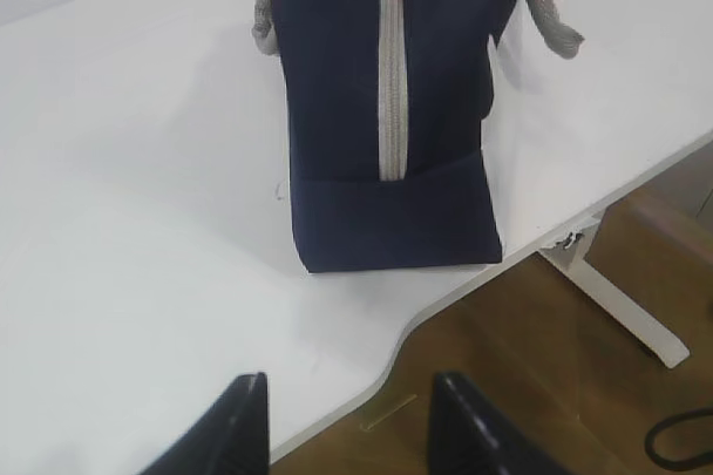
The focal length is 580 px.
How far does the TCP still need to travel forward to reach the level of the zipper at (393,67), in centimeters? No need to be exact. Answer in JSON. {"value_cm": 19}
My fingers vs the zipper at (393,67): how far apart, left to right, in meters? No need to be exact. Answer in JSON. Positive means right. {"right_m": 0.02}
